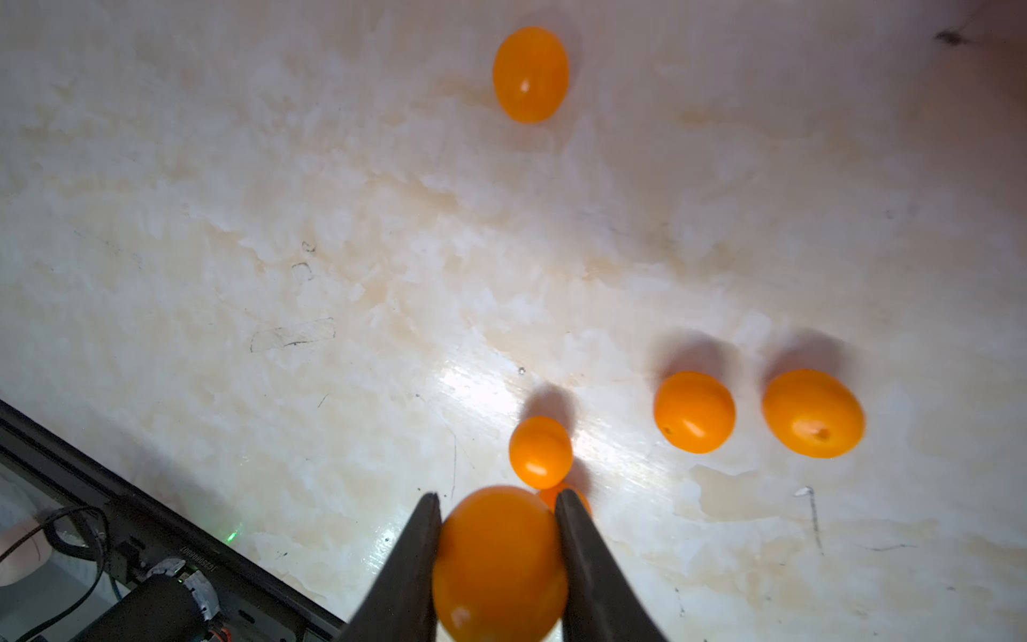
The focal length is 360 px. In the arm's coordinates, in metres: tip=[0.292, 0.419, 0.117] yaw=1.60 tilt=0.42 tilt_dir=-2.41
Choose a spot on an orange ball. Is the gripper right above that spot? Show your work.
Orange ball: pixel (500, 560)
Going straight down, the gripper lands at: (496, 511)
Error right in the image ~ 0.005 m
Error up in the image ~ 0.003 m
Image right, in the arm's axes = (cos(yaw), sin(yaw)) = (cos(1.60), sin(1.60)) = (-0.029, 1.000)
Image up, in the arm's axes = (-sin(yaw), cos(yaw)) = (-1.000, -0.029)
Move = error right * image right + error up * image up = 0.005 * (-0.029, 1.000) + 0.003 * (-1.000, -0.029) = (-0.003, 0.005) m
New position = tip + move = (0.292, 0.419) + (-0.003, 0.005) = (0.289, 0.424) m
Length of the move = sqrt((-0.003)**2 + 0.005**2) = 0.006 m
Lined up (within 0.02 m)? 0.006 < 0.02, so yes
